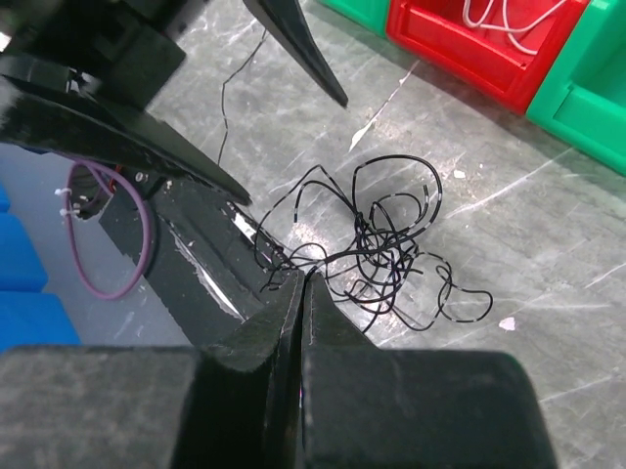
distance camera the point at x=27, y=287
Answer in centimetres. 43.6
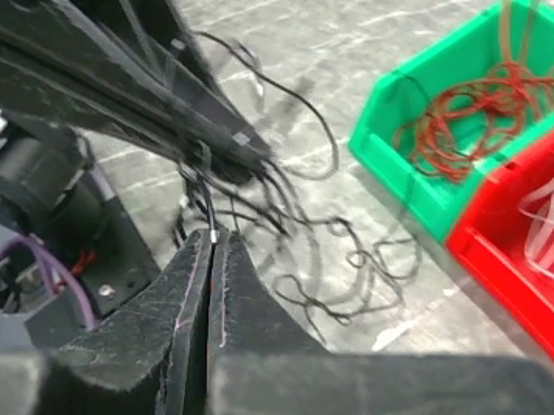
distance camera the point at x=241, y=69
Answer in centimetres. 64.6
